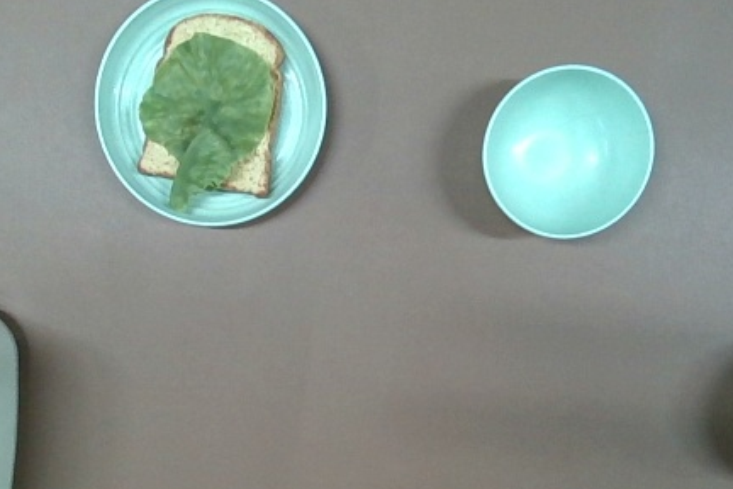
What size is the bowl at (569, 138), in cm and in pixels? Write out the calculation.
Actual span ≈ 13.3 cm
Opposite edges: (506, 213), (630, 89)
Span in pixels = sqrt((630 - 506)^2 + (213 - 89)^2) = 175 px
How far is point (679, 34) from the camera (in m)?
0.554
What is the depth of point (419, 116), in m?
0.575
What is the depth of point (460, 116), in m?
0.573
